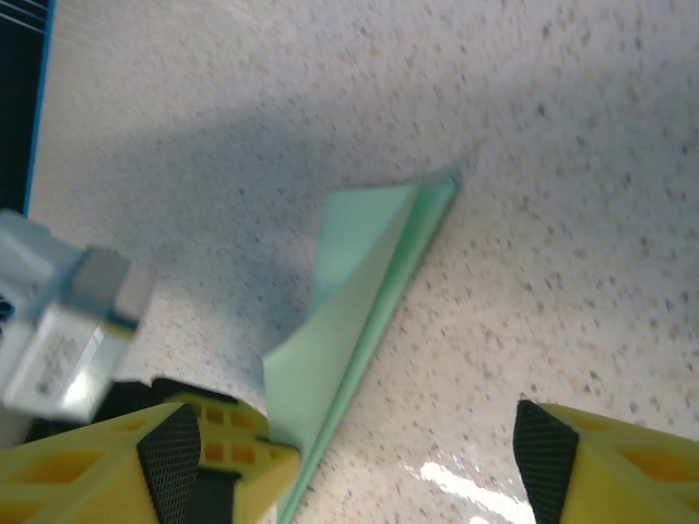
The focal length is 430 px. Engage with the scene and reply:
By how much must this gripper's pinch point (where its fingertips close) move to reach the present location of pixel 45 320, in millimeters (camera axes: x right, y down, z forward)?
(-83, -20, 20)

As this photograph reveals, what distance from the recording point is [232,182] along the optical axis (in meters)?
0.293

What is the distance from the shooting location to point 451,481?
0.576 feet

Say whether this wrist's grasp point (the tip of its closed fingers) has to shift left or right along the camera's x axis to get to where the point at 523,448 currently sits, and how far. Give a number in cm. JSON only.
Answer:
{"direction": "right", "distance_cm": 3.5}

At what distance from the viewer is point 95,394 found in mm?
122

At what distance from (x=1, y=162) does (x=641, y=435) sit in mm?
853

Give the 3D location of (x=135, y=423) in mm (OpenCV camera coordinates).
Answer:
(-41, 30, 81)

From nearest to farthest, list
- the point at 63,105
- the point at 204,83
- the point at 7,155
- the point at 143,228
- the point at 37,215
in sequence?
the point at 204,83
the point at 143,228
the point at 63,105
the point at 37,215
the point at 7,155

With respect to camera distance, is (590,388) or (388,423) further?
(388,423)

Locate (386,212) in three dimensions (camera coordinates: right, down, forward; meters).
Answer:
(0.017, -0.026, 0.205)

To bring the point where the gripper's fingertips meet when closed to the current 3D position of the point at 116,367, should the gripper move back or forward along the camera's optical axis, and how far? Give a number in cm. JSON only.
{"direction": "forward", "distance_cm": 2.9}

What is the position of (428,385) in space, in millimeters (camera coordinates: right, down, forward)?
(34, 52, 186)

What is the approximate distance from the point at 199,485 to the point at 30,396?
64 millimetres

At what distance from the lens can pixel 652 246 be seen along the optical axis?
13.8 centimetres

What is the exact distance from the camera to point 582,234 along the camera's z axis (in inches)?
5.96

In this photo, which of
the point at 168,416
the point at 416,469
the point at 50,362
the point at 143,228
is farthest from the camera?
the point at 143,228

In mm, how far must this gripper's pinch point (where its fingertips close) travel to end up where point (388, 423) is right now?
112

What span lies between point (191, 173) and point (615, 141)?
0.283 meters

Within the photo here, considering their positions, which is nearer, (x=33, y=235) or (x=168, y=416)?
(x=168, y=416)

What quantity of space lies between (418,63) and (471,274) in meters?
0.104

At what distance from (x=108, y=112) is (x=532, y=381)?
48.4 cm

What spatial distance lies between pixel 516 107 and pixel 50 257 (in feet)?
0.570

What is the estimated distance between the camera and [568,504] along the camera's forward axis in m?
0.072

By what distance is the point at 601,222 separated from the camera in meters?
0.148

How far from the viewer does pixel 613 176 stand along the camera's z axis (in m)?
0.147

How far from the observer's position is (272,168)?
26.6 cm

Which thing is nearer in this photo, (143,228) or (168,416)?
(168,416)
